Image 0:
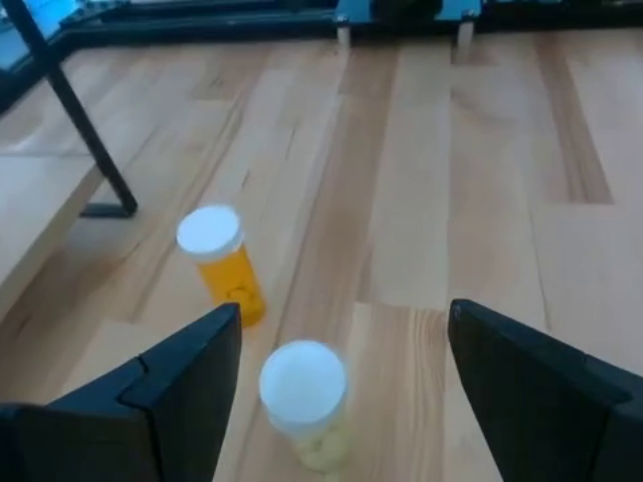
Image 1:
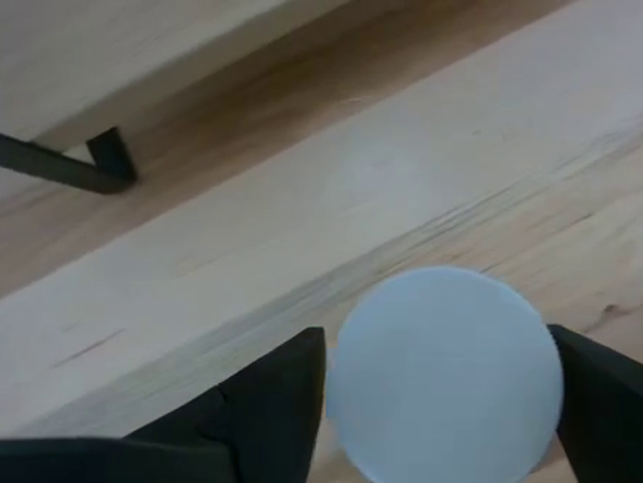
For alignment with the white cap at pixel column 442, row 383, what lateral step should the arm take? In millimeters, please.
right 1
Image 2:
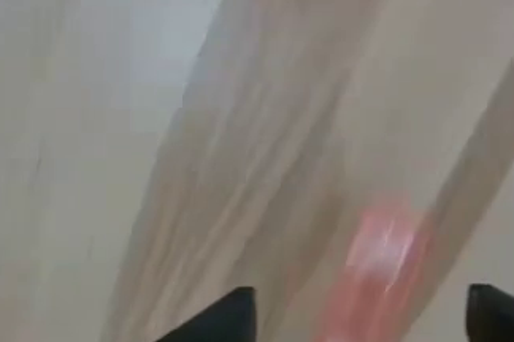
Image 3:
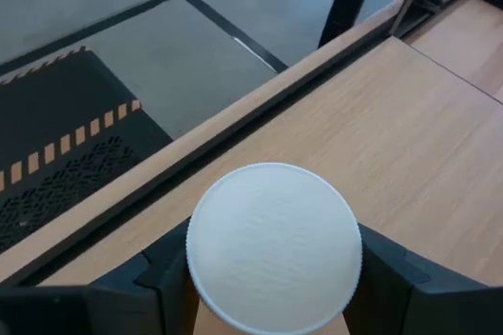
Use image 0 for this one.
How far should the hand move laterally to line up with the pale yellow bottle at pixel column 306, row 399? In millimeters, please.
left 10
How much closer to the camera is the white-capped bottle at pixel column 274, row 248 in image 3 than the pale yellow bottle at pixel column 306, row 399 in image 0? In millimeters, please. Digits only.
49
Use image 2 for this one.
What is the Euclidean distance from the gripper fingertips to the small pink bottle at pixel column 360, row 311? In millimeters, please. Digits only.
65
